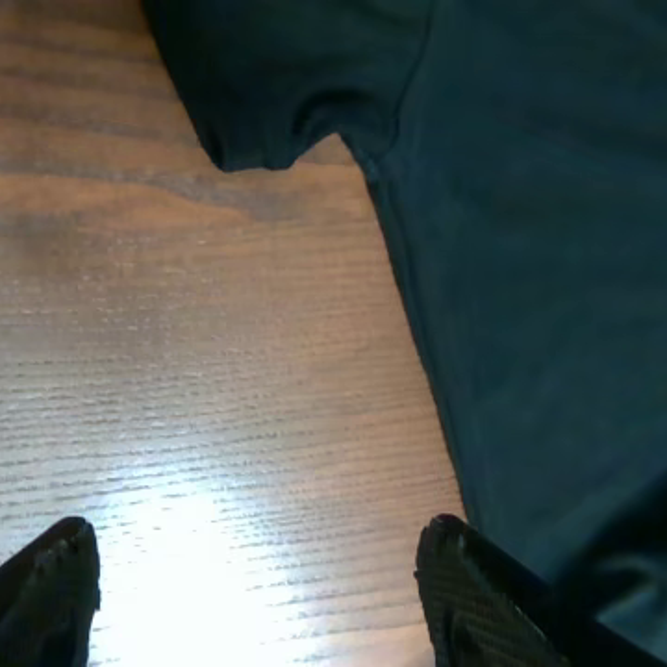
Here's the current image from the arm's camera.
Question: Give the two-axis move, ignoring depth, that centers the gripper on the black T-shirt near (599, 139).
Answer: 0.139m to the right and 0.036m up

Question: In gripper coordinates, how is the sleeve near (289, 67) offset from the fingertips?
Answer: 0.011m to the right, 0.064m up and 0.155m forward

